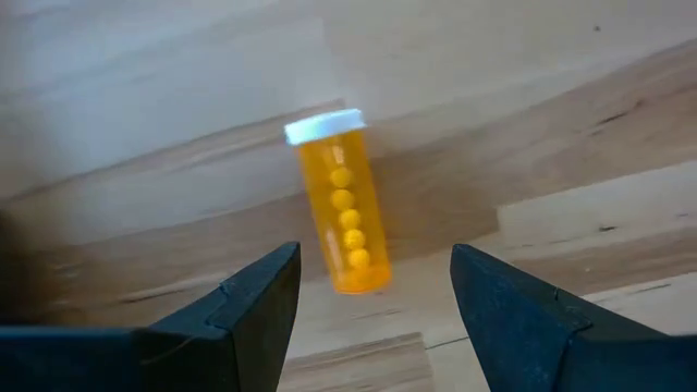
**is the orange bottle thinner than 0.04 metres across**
Yes.

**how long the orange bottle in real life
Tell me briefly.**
Roughly 0.068 metres at its longest.

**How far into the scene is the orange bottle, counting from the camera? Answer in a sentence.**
The depth is 0.119 metres.

